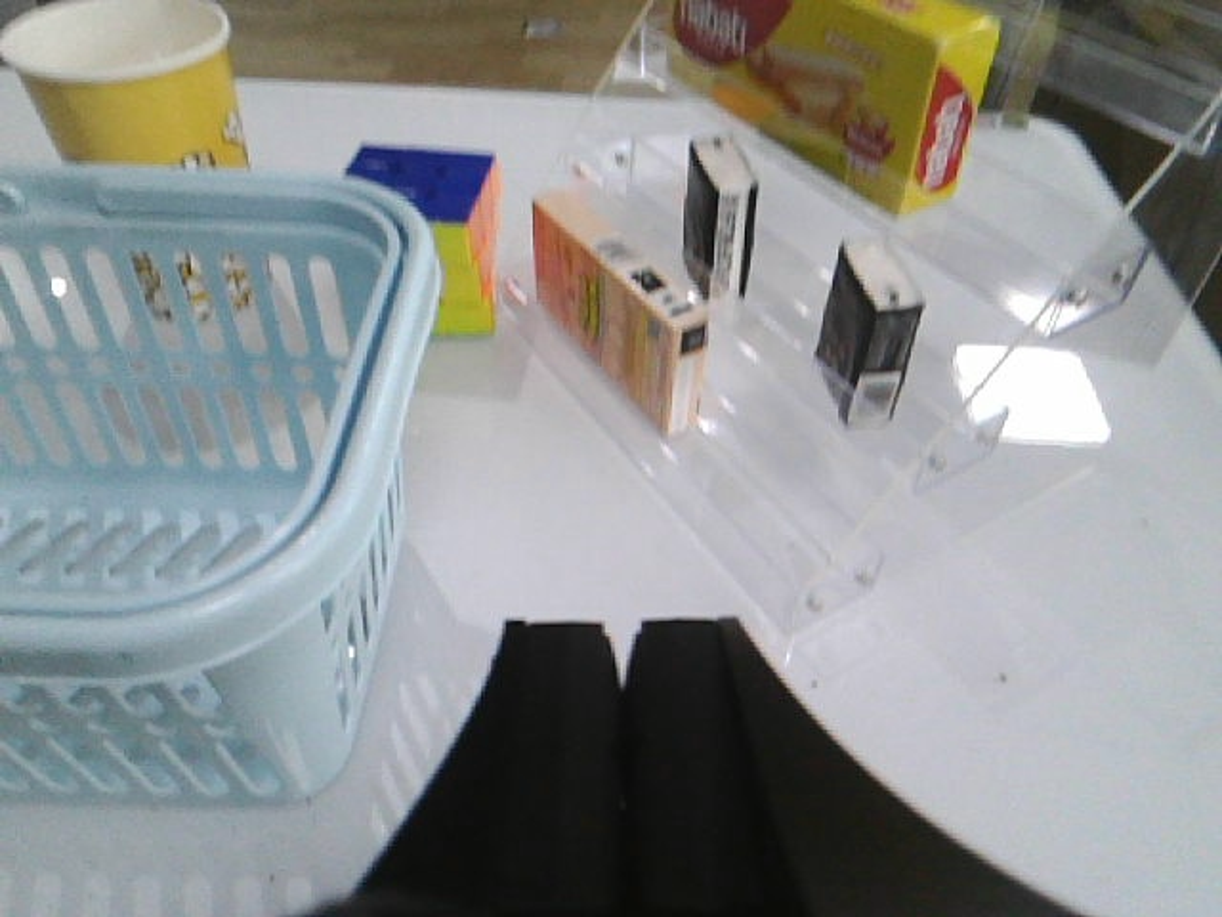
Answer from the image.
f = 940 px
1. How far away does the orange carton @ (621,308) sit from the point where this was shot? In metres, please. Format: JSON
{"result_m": 0.522}
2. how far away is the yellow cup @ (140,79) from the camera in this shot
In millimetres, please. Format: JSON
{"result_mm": 486}
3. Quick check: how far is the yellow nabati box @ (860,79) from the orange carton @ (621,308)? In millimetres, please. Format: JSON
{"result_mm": 167}
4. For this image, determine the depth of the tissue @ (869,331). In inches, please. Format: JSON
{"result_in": 15.9}
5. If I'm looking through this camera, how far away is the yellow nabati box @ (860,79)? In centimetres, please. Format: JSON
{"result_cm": 43.4}
